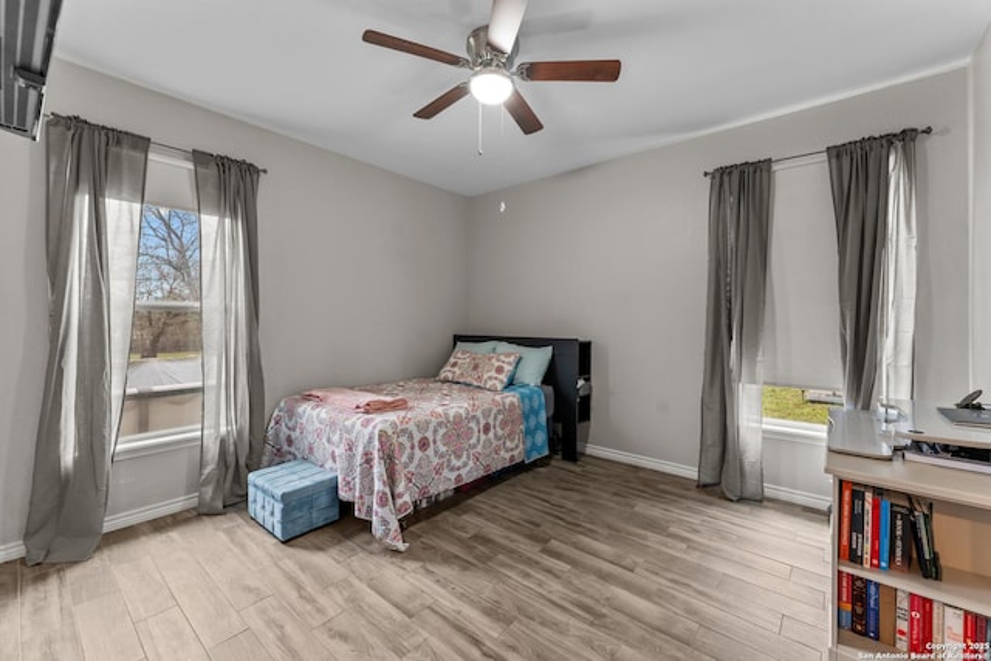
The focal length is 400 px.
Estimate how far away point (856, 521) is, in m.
1.354
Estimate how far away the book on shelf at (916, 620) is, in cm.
128.9
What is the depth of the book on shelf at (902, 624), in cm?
131.1
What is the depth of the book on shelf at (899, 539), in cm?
132.5
